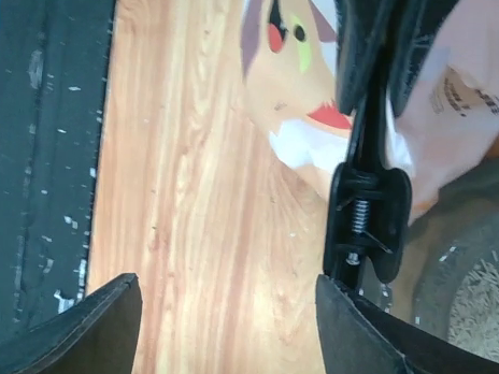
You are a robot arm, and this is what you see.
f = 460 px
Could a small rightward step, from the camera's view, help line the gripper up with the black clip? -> yes
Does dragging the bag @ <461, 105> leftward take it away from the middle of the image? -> no
